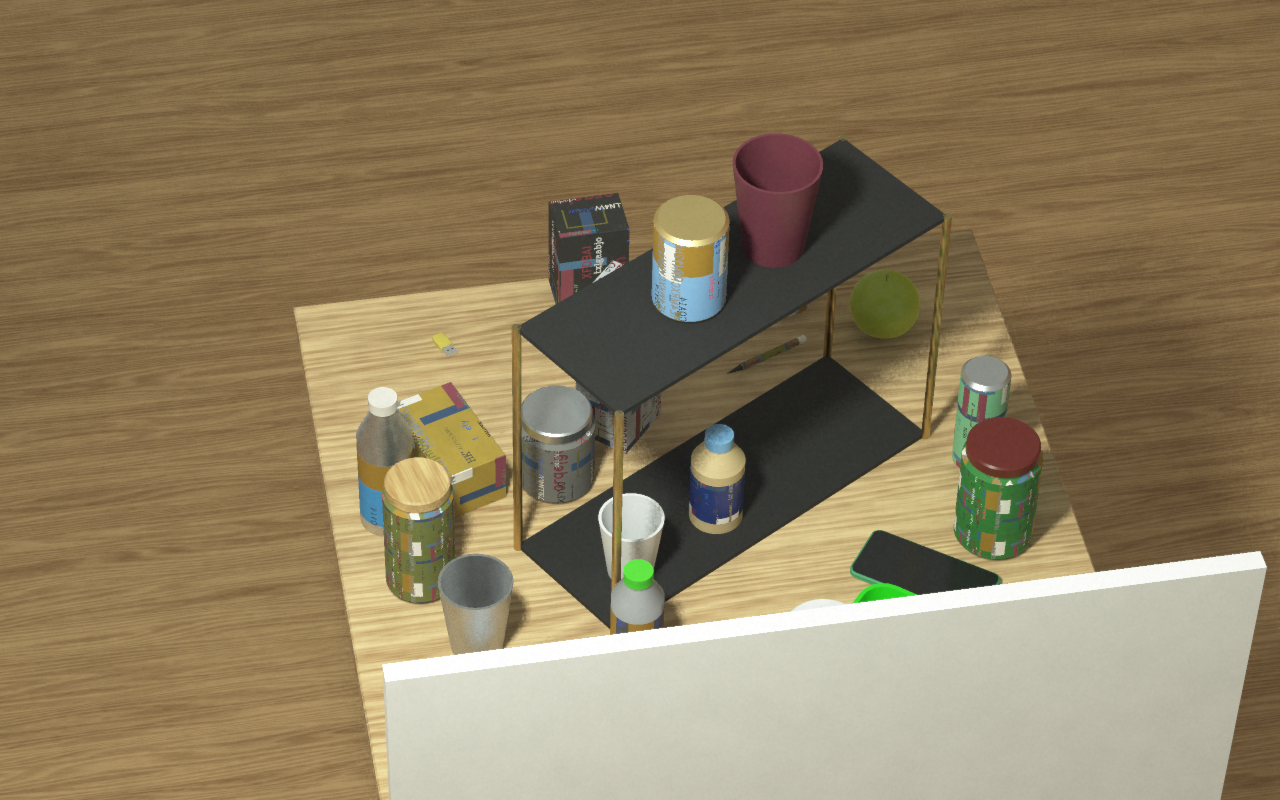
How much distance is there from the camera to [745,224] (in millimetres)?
3797

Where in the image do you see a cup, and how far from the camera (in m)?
(475, 602), 3.888 m

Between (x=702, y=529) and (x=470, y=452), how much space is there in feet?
0.841

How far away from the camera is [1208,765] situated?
3616 millimetres

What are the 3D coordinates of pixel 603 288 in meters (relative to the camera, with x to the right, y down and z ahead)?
(-0.036, -0.111, 3.801)

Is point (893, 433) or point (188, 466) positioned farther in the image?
point (188, 466)

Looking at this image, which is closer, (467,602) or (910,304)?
(467,602)

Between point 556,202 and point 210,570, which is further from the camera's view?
point 210,570

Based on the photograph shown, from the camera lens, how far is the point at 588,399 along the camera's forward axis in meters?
4.063

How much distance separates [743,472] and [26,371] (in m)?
1.776

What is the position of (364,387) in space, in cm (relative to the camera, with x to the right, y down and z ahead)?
(-30.0, -1.4, 415.1)

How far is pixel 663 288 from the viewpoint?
3.745m

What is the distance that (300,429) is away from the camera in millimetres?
5363

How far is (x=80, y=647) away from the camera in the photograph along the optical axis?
507.3 centimetres

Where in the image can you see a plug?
(444, 344)

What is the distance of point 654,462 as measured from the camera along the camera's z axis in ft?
13.358

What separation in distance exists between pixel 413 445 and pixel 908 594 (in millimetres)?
545

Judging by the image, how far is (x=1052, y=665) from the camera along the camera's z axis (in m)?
3.465

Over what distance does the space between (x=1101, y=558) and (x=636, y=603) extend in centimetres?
154.8
